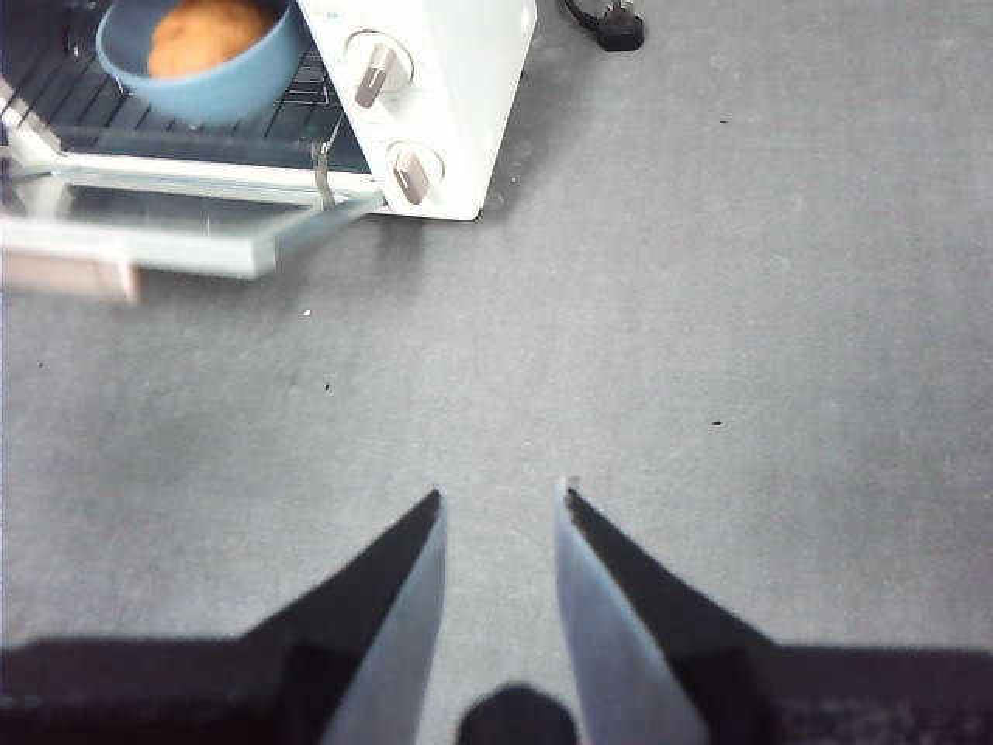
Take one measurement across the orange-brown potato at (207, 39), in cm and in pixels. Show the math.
Actual size ≈ 6.7 cm
Endpoints: (151, 39), (259, 39)
Size in the image = 259 - 151 = 108 px
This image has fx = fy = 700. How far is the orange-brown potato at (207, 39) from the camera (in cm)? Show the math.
Distance from the camera = focal length × actual size / size in the image = 700 × 6.7 / 108 = 43.4 cm
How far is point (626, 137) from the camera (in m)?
0.53
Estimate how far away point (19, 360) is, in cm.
49.8
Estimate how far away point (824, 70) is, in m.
0.53
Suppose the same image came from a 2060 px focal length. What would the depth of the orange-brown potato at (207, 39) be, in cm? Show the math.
Distance from the camera = focal length × actual size / size in the image = 2060 × 6.7 / 108 = 127.8 cm
